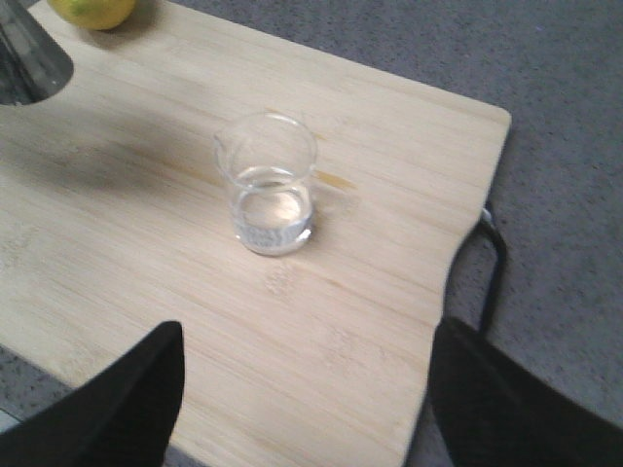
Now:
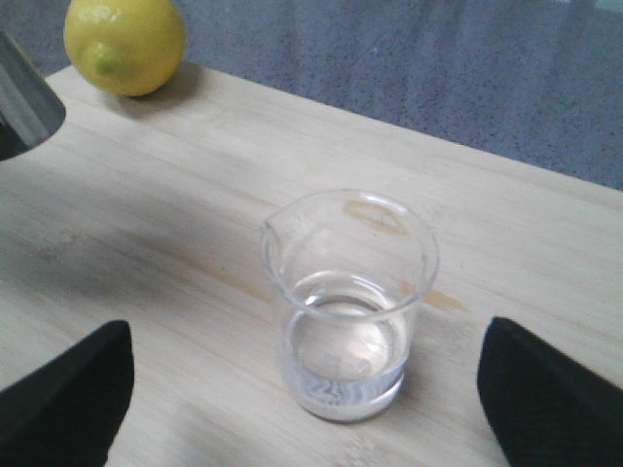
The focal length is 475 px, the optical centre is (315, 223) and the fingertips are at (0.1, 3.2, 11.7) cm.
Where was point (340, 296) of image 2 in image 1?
[268, 182]
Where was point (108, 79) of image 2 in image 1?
[82, 18]
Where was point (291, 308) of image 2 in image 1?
[238, 190]
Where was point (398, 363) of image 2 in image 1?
[304, 217]
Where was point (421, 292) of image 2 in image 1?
[307, 174]
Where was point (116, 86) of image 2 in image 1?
[88, 23]
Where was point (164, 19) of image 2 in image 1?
out of view
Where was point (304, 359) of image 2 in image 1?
[248, 220]
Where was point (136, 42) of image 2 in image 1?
out of view
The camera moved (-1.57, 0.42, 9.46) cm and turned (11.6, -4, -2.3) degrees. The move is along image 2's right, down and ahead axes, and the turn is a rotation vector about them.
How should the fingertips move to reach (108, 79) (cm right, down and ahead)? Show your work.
Match in image 1: (82, 18)
Lens distortion: small
With the camera's turn undone = (82, 18) rotated by (-11.6, 4, 2.3) degrees = (141, 121)
Shift in y = 121 - 79 = 42 px
Pixels from centre = 121 - 223 = -102 px
Depth = (focal length * move down - pixels from centre * move ahead) / shift = (475 * 0.42 - (-102) * 9.46) / 42 = (199.5 - (-964.92)) / 42 = 1164.42 / 42 = 27.7 cm
Right of the camera = (x - centre x) * depth / focal length = (108 - 315) * 27.7 / 475 = -12.1 cm
Down from the camera = (y - centre y) * depth / focal length = (79 - 223) * 27.7 / 475 = -8.4 cm
Offset = (right, down, depth) - fingertips = (-12.1, -8.4, 27.7) - (0.1, 3.2, 11.7) = (-12.2, -11.6, 16.0) cm
Between the fingers? no
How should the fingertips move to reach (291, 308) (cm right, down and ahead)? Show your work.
Match in image 1: (238, 190)
Lens distortion: small
With the camera's turn undone = (238, 190) rotated by (-11.6, 4, 2.3) degrees = (271, 284)
Shift in y = 284 - 308 = -24 px
Pixels from centre = 284 - 223 = 61 px
Depth = (focal length * move down - pixels from centre * move ahead) / shift = (475 * 0.42 - 61 * 9.46) / (-24) = (199.5 - 577.06) / (-24) = -377.56 / (-24) = 15.7 cm
Right of the camera = (x - centre x) * depth / focal length = (291 - 315) * 15.7 / 475 = -0.8 cm
Down from the camera = (y - centre y) * depth / focal length = (308 - 223) * 15.7 / 475 = 2.8 cm
Offset = (right, down, depth) - fingertips = (-0.8, 2.8, 15.7) - (0.1, 3.2, 11.7) = (-0.9, -0.4, 4.0) cm
Between the fingers? no
